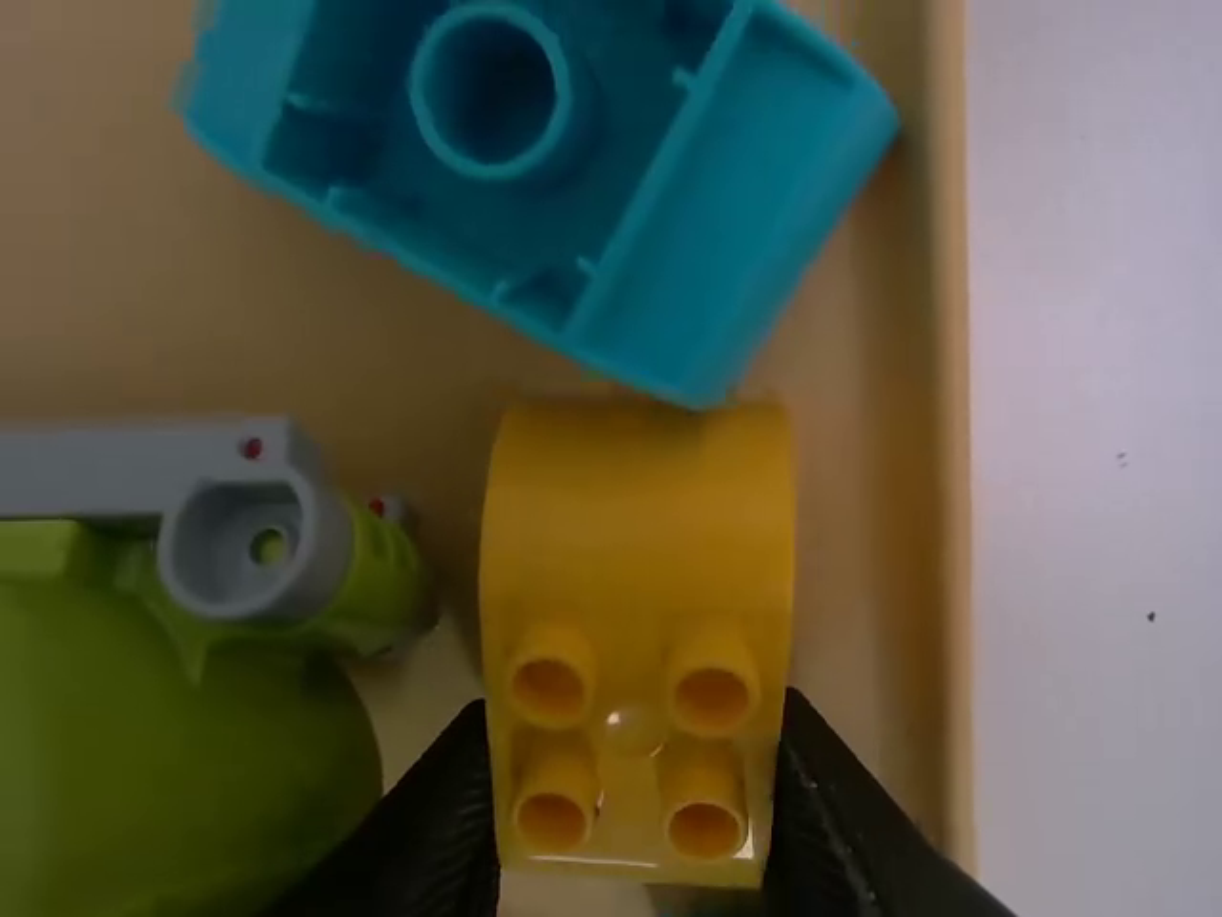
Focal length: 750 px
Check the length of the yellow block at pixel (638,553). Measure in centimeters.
I'd put the yellow block at pixel (638,553) at 5.3 centimeters.

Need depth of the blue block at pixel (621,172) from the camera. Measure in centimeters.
Somewhere near 6.5 centimeters.

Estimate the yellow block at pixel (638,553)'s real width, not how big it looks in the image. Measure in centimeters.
About 3.0 centimeters, judging by the image.

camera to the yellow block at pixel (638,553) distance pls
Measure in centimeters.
About 7.2 centimeters from the camera.

